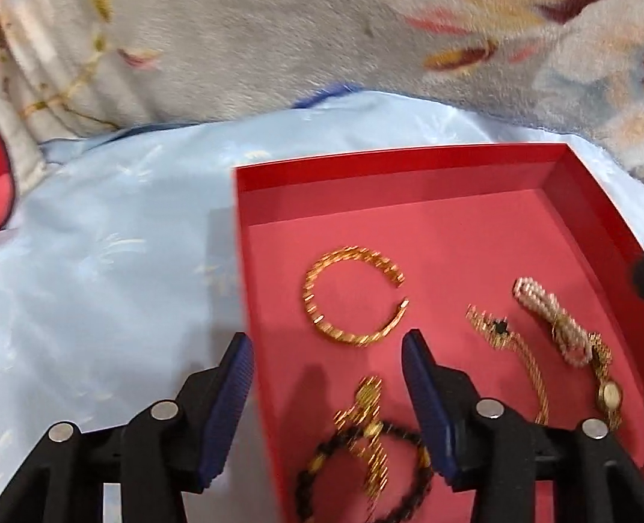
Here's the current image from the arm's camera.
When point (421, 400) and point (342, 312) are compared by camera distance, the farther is point (342, 312).
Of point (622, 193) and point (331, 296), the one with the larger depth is point (622, 193).
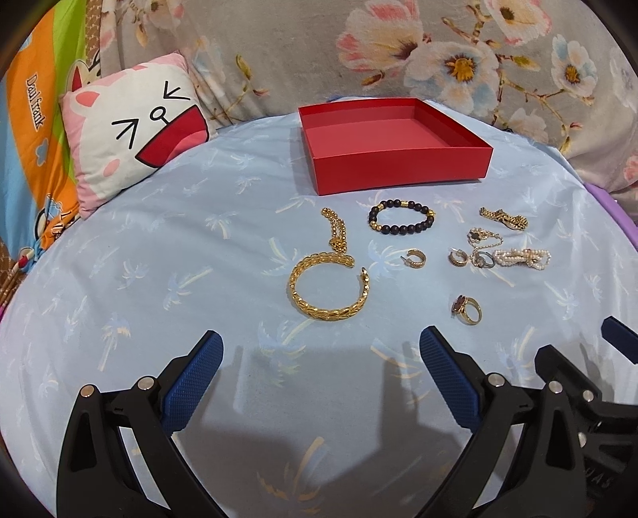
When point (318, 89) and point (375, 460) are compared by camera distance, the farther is point (318, 89).
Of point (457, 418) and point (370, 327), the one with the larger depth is point (370, 327).
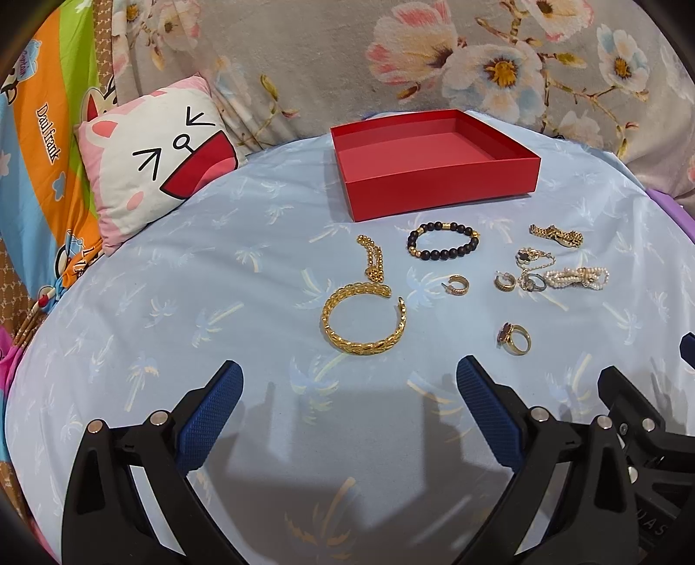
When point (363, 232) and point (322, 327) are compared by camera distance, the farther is point (363, 232).
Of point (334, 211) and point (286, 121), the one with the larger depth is point (286, 121).
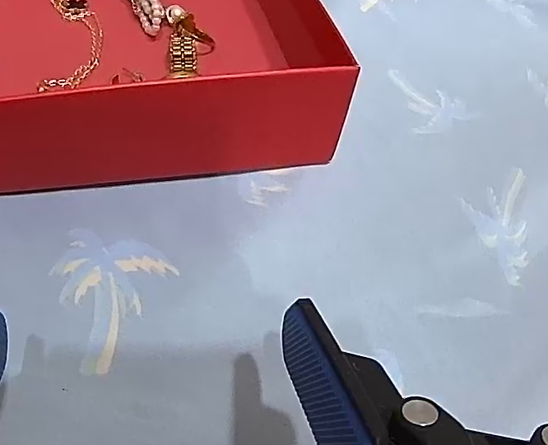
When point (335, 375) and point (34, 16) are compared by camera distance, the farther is point (34, 16).
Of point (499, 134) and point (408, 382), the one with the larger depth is point (499, 134).
